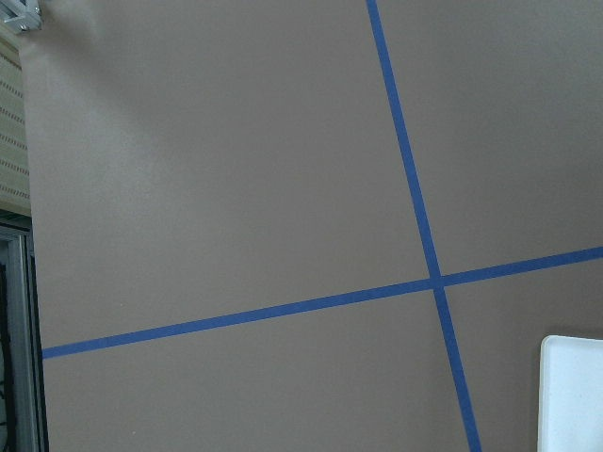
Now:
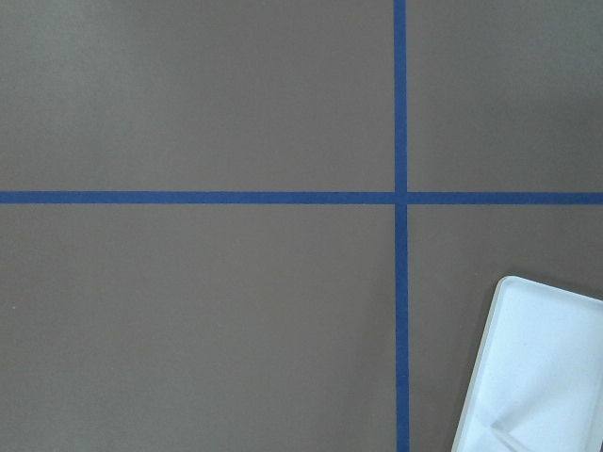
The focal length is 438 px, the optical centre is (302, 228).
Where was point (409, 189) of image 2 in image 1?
[442, 273]
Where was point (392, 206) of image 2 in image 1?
[431, 291]
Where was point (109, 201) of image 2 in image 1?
[194, 330]
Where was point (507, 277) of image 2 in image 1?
[548, 336]
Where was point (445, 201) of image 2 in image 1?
[476, 278]
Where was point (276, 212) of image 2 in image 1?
[332, 314]
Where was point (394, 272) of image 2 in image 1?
[445, 349]
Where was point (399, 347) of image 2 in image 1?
[465, 417]
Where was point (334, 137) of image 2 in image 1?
[368, 242]
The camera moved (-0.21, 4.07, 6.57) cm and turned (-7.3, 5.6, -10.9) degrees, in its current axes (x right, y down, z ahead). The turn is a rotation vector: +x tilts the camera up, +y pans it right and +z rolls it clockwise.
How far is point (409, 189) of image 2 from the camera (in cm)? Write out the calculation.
Match in image 1: (442, 273)
Lens distortion: small
With the camera's turn undone = (442, 273) rotated by (7.3, -5.6, 10.9) degrees = (390, 238)
Disparity in y = 238 - 189 = 49 px
Pixels from centre = 238 - 228 = 10 px
Depth = (focal length * move down - pixels from centre * move ahead) / disparity = (438 * 4.07 - 10 * 6.57) / 49 = (1782.66 - 65.7) / 49 = 1716.96 / 49 = 35.0 cm
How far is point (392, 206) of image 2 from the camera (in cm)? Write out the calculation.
Match in image 1: (431, 291)
Lens distortion: small
With the camera's turn undone = (431, 291) rotated by (7.3, -5.6, 10.9) degrees = (376, 253)
Disparity in y = 253 - 206 = 47 px
Pixels from centre = 253 - 228 = 25 px
Depth = (focal length * move down - pixels from centre * move ahead) / disparity = (438 * 4.07 - 25 * 6.57) / 47 = (1782.66 - 164.25) / 47 = 1618.41 / 47 = 34.4 cm
